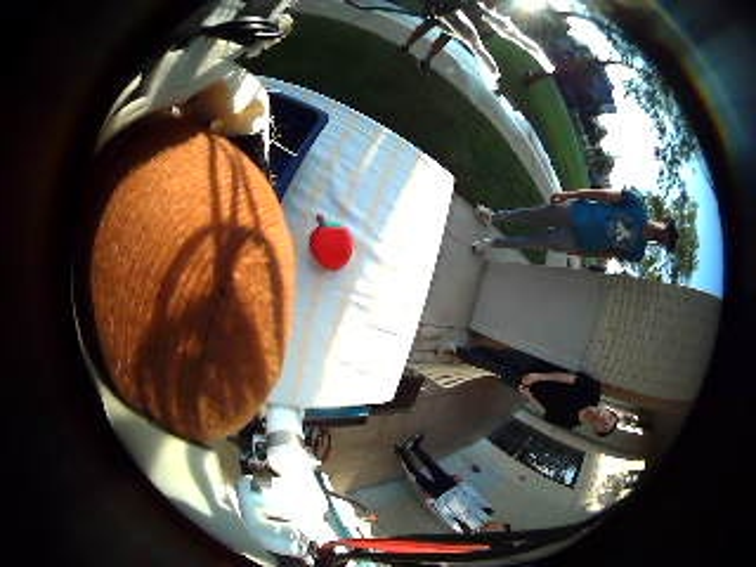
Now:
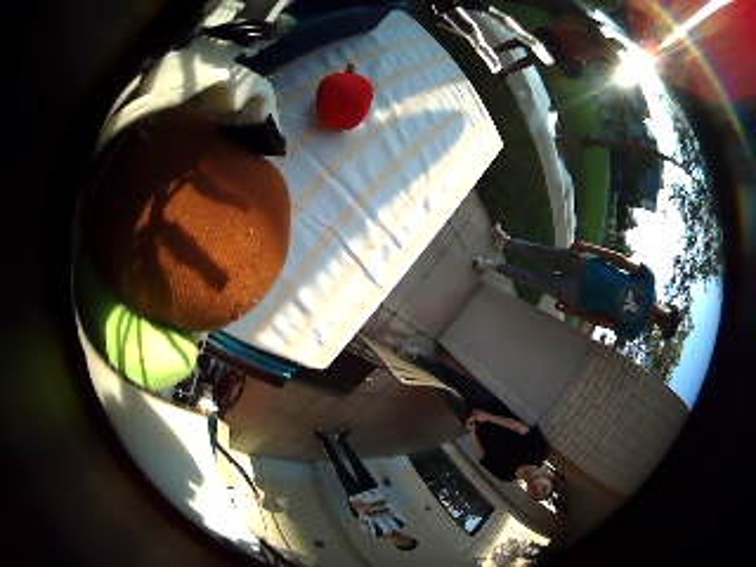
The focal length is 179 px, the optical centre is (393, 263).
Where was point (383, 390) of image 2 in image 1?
[440, 389]
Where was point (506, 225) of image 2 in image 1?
[488, 202]
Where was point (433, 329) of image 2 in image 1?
[461, 319]
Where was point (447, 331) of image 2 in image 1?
[474, 316]
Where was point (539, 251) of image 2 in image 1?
[525, 215]
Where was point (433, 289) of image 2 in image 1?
[446, 288]
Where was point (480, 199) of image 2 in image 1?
[454, 192]
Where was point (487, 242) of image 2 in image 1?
[475, 223]
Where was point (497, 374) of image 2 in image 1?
[530, 337]
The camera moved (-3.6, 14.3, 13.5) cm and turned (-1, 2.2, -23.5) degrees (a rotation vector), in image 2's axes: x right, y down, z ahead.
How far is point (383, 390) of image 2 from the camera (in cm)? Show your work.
Match in image 1: (440, 389)
Lens distortion: too large to triangulate
Estimated depth ≈ 160.5 cm
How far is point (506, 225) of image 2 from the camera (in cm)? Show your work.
Match in image 1: (488, 202)
Lens distortion: too large to triangulate
Estimated depth ≈ 167.5 cm
